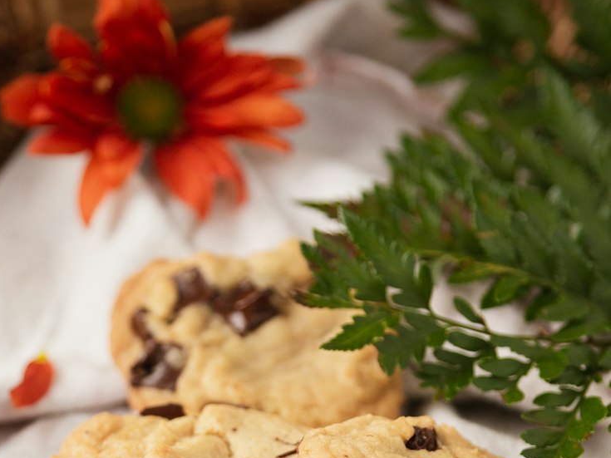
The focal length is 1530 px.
[INFO] depth at the point at (419, 154): 0.477 m
[INFO] the point at (274, 389) to the orange flower seen at (151, 96) straight line: 0.137 m
[INFO] line length the point at (375, 255) to the point at (224, 449): 0.065 m
[INFO] estimated depth of the orange flower seen at (151, 96): 0.521 m
[INFO] the point at (274, 389) range from camera: 0.435 m
